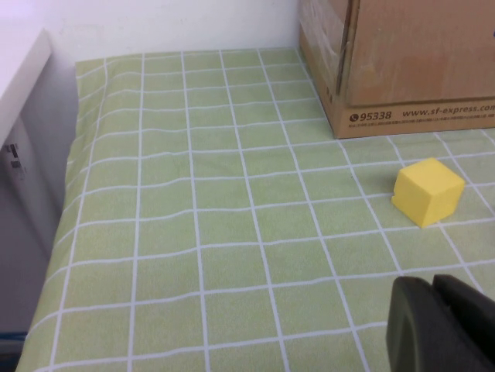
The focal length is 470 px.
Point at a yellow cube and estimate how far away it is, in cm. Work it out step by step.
Pixel: (427, 190)
Opposite edges: (399, 171), (453, 212)
Size in pixels = √((453 - 399)² + (212 - 171)²) = 68 px
Actual size ≈ 5.5 cm
Distance from the camera = focal length · actual size / size in pixels = 470 · 5.5 / 68 = 38.0 cm
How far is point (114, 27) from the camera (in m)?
0.609
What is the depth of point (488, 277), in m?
0.341
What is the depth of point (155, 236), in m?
0.374
